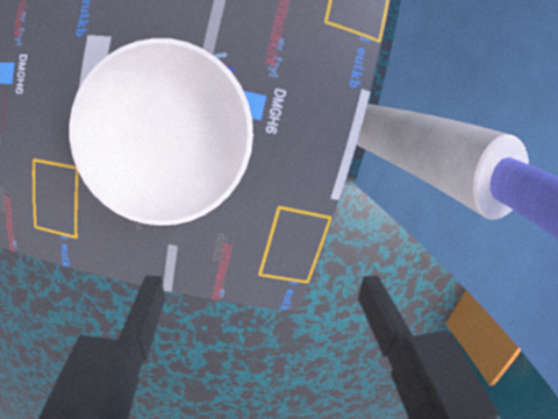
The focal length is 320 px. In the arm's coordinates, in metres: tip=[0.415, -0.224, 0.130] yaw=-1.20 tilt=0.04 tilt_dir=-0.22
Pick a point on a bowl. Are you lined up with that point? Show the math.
Bowl: pixel (161, 132)
Spot straight below the gripper: (248, 184)
Gap right in the picture: about -0.069 m
Gap up in the picture: about 0.044 m
Picture right, in the arm's axes = (cos(yaw), sin(yaw)) = (cos(-1.20), sin(-1.20)) = (0.362, -0.932)
Picture up, in the arm's axes = (-sin(yaw), cos(yaw)) = (0.932, 0.362)
Move = gap right * picture right + gap up * picture up = -0.069 * (0.362, -0.932) + 0.044 * (0.932, 0.362) = (0.016, 0.080) m
Target = tip + move = (0.415, -0.224) + (0.016, 0.080) = (0.431, -0.144) m
Distance to move = sqrt(0.016^2 + 0.080^2) = 0.082 m
Lined up (within 0.02 m)? 0.082 >= 0.02, so no
